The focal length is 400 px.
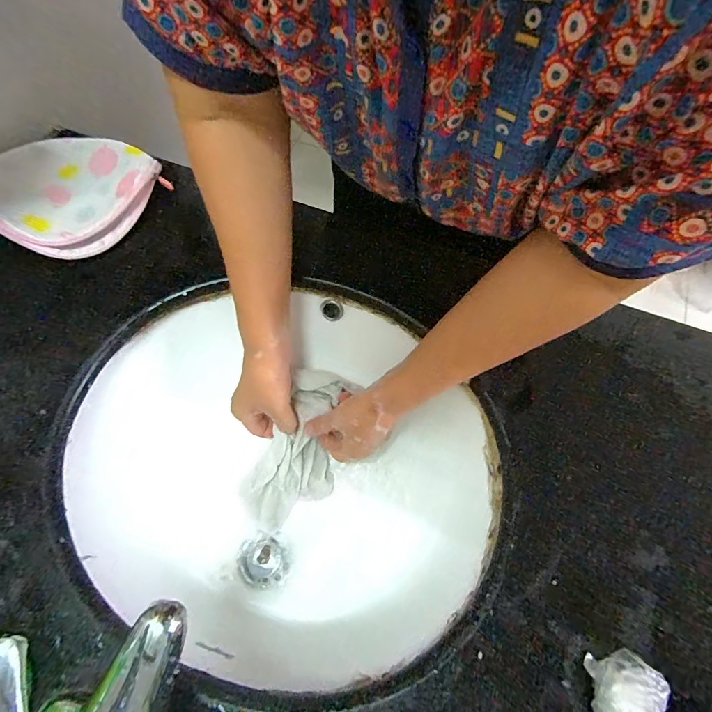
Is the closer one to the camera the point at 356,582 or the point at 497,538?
the point at 497,538

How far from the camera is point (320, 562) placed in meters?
0.465

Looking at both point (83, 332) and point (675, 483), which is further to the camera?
point (83, 332)

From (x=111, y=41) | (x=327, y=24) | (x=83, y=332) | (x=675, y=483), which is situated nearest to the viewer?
(x=327, y=24)

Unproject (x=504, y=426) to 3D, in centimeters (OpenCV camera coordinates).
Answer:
(14.5, 6.9, 39.2)

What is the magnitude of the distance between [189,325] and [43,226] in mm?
182

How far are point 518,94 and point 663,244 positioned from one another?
0.355 feet

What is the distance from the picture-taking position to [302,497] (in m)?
0.487

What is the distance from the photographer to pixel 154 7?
0.778 ft

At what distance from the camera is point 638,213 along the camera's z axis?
0.221m

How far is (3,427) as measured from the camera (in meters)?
0.382

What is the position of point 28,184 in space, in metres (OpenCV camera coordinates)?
(-0.377, -0.197, 0.460)

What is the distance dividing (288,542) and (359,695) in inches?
7.79

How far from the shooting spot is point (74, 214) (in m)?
0.459

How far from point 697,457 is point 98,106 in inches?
33.09

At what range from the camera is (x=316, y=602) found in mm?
446

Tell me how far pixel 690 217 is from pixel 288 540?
0.472m

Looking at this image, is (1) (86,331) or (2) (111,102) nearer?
(1) (86,331)

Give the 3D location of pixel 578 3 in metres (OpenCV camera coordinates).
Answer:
(0.085, -0.135, 0.152)

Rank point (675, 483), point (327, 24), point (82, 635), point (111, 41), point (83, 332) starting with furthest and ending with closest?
point (111, 41) > point (83, 332) > point (675, 483) > point (82, 635) > point (327, 24)

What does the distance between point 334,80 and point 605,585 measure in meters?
0.435

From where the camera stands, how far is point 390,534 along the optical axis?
0.459m

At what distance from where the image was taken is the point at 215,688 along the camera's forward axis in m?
0.301
